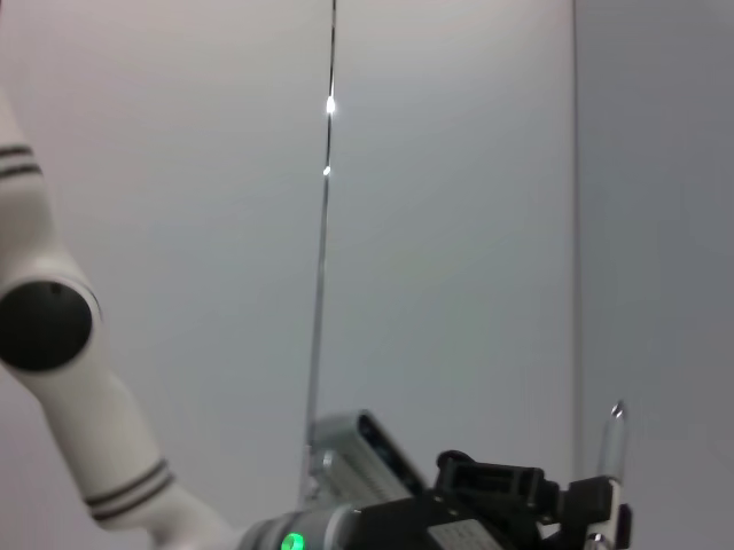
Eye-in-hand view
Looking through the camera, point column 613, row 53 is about 36 inches away.
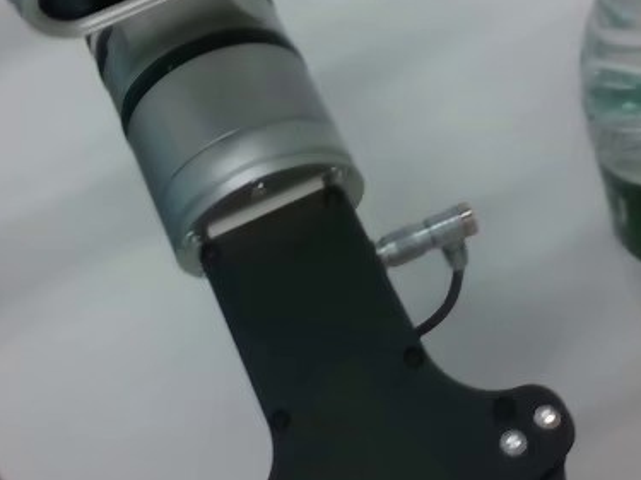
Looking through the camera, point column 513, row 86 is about 20 inches away.
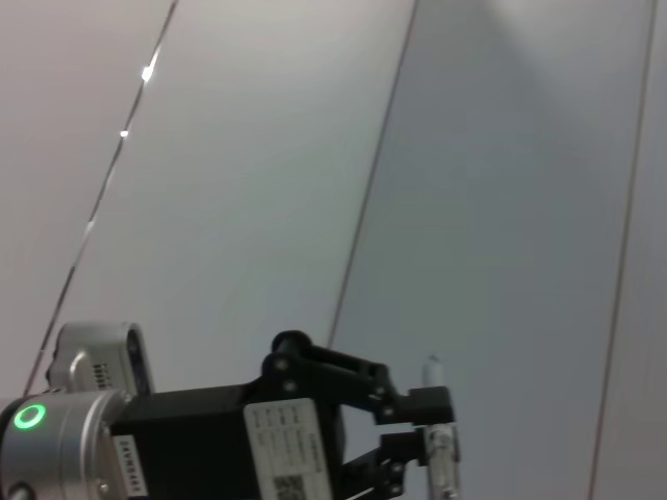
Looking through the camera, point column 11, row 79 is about 28 inches away.
